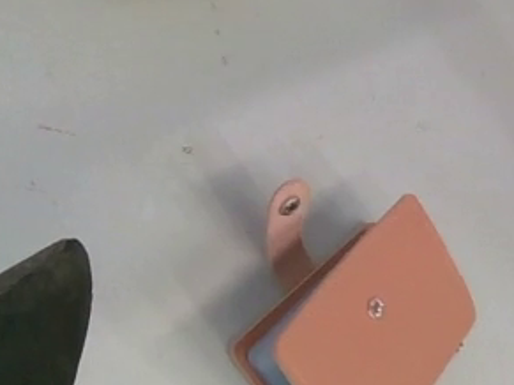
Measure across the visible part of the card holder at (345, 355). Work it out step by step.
Physical size ≈ 8.5 cm
Edges: (273, 269), (435, 381)
Size in pixels = √((435 - 273)² + (381 - 269)²) = 197 px
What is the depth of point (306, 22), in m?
0.416
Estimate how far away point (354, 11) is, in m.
0.440
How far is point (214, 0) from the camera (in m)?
0.390
